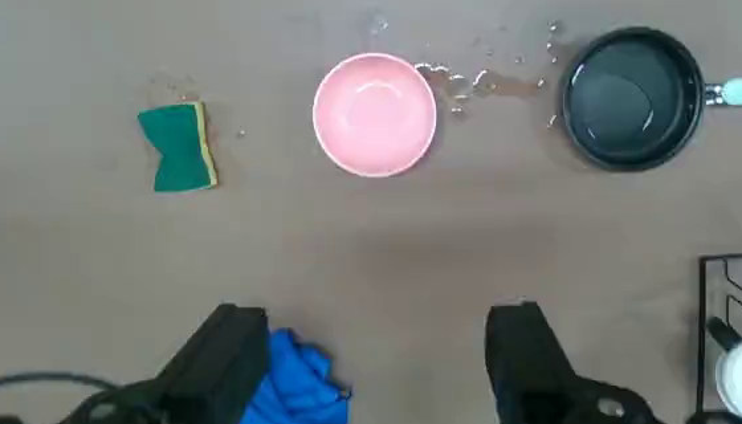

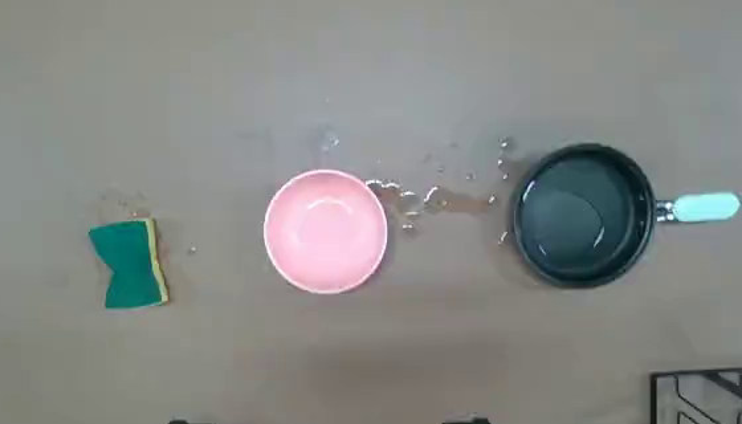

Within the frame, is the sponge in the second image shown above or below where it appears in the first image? Below.
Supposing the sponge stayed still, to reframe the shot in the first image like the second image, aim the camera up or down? Up.
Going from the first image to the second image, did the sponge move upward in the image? No.
